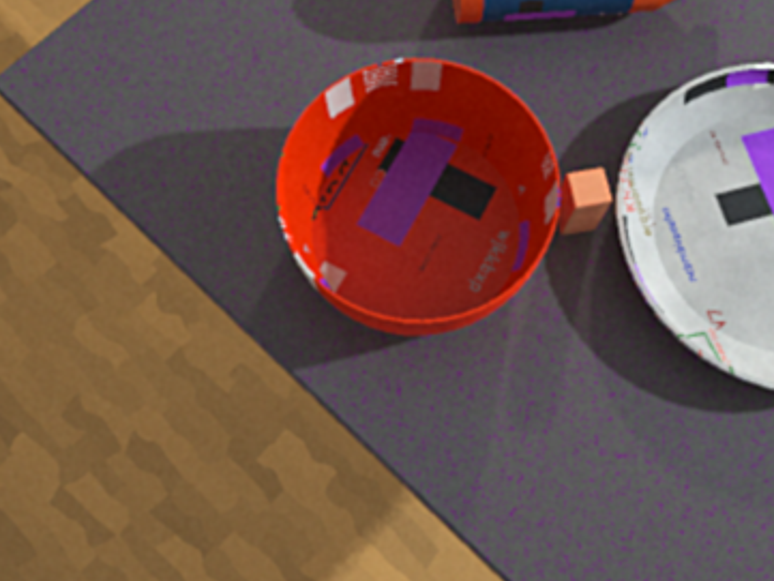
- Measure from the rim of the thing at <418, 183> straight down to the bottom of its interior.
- Approximately 0.08 m.
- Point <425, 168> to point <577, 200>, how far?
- Approximately 0.11 m.
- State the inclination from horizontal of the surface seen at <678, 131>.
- Approximately 23 degrees.
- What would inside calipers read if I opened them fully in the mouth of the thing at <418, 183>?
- Approximately 0.16 m.
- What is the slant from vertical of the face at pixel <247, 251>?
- Approximately 90 degrees.
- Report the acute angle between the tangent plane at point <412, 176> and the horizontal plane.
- Approximately 0 degrees.
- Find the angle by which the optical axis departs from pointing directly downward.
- Approximately 15 degrees.
